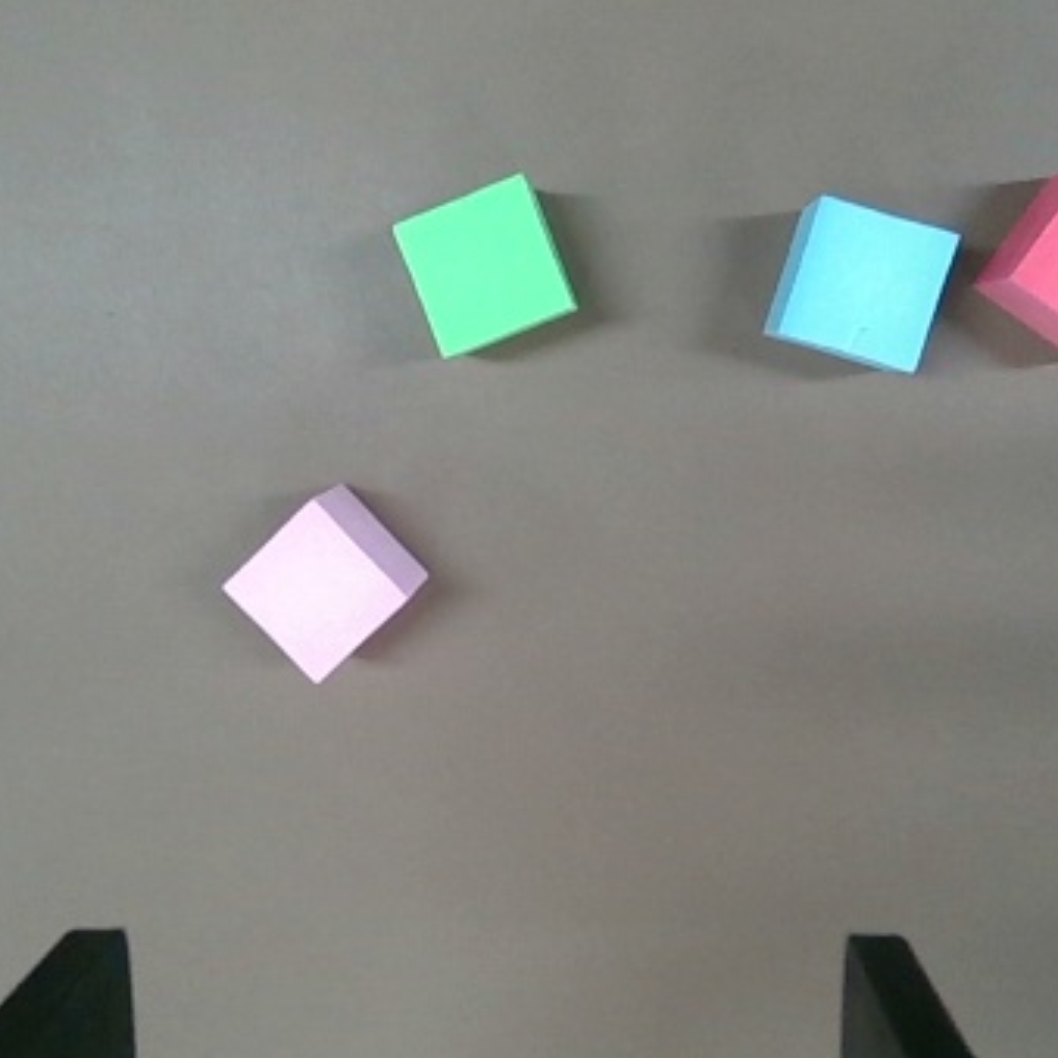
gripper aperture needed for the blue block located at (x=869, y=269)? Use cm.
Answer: 6.7 cm.
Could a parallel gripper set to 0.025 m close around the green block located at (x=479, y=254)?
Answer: Nope.
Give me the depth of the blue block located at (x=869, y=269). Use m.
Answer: 0.506 m.
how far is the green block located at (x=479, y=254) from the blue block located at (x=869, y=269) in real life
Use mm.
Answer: 164 mm.
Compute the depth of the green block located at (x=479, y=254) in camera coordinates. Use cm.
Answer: 51.2 cm.
